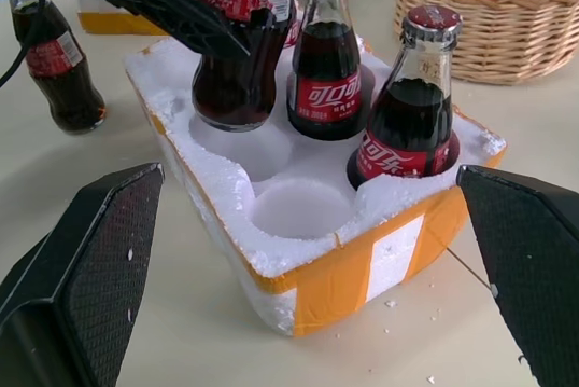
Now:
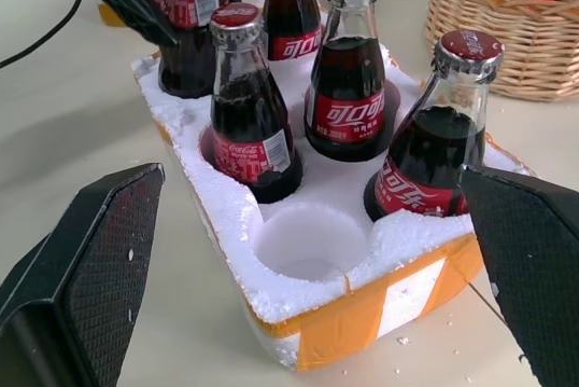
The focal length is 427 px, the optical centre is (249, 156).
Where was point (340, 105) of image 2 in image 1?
[320, 86]
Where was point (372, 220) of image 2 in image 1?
[356, 187]
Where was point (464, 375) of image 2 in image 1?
[447, 329]
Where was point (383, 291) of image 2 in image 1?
[370, 247]
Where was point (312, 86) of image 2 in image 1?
[293, 72]
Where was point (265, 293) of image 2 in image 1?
[262, 253]
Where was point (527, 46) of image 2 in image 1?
[488, 33]
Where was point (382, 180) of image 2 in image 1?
[363, 151]
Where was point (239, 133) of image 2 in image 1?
[227, 116]
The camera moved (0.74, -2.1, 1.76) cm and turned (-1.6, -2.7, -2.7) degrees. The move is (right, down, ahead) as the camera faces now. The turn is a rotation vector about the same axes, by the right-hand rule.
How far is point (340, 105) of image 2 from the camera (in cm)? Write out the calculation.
Same point in image 1: (320, 86)
Lens distortion: small
Corrected for the turn = (320, 86) rotated by (1.6, 2.7, 2.7) degrees = (345, 77)
Shift in y = 77 − 105 = -28 px
Pixels from centre = 77 − 156 = -79 px
Depth = (focal length × move down − pixels from centre × move ahead) ÷ shift = (427 × (-2.1) − (-79) × 1.76) ÷ (-28) = (-896.7 − (-139.04)) ÷ (-28) = -757.66 ÷ (-28) = 27.1 cm
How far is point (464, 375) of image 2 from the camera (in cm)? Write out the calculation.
Same point in image 1: (447, 329)
Lens distortion: small
Corrected for the turn = (447, 329) rotated by (1.6, 2.7, 2.7) degrees = (461, 329)
Shift in y = 329 − 375 = -46 px
Pixels from centre = 329 − 156 = 173 px
Depth = (focal length × move down − pixels from centre × move ahead) ÷ shift = (427 × (-2.1) − 173 × 1.76) ÷ (-46) = (-896.7 − 304.48) ÷ (-46) = -1201.18 ÷ (-46) = 26.1 cm
